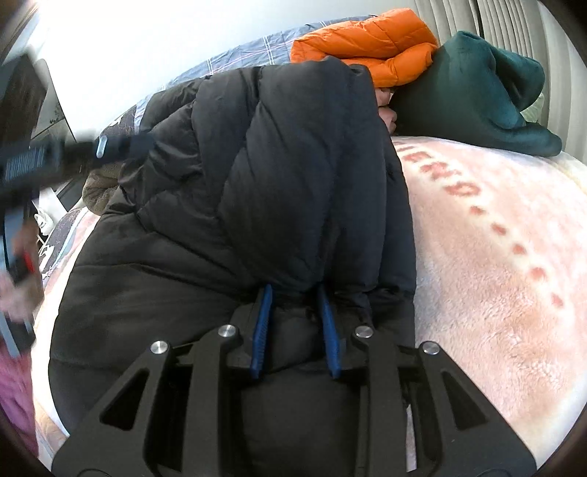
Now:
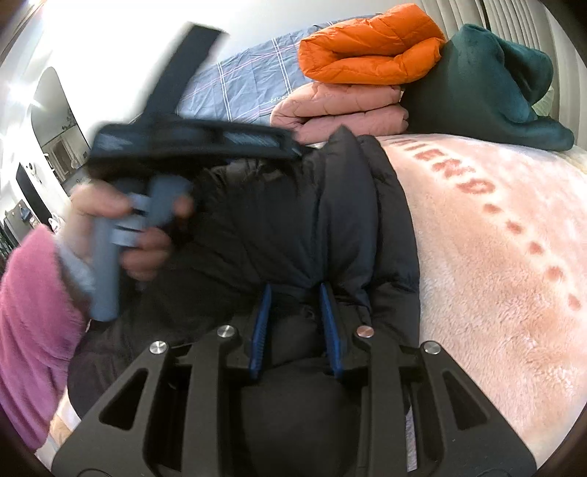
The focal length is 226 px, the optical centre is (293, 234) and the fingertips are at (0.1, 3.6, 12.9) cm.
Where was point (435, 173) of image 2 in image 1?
[422, 174]
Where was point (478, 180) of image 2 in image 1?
[464, 183]
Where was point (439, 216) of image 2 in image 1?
[426, 217]
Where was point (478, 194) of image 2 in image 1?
[464, 196]
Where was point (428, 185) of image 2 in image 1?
[415, 186]
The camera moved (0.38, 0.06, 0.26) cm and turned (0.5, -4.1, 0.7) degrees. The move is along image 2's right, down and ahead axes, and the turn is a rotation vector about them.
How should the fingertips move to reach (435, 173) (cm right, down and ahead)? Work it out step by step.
Same point in image 1: (422, 174)
Lens distortion: too large to triangulate
Estimated depth: about 15.2 cm
Right of the camera: about 11.6 cm
Down from the camera: about -5.0 cm
From the fingertips = (right, down, depth) - fingertips = (11.6, -5.0, 15.2) - (0.1, 3.6, 12.9) = (11.5, -8.6, 2.3) cm
If I closed now, would that point be between the fingertips? no
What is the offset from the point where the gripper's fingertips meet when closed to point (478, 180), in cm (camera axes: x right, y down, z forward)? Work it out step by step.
Same point in image 1: (464, 183)
Lens distortion: too large to triangulate
Estimated depth: about 12.4 cm
Right of the camera: about 14.0 cm
Down from the camera: about -4.0 cm
From the fingertips = (right, down, depth) - fingertips = (14.0, -4.0, 12.4) - (0.1, 3.6, 12.9) = (13.9, -7.6, -0.5) cm
If I closed now, would that point be between the fingertips? no
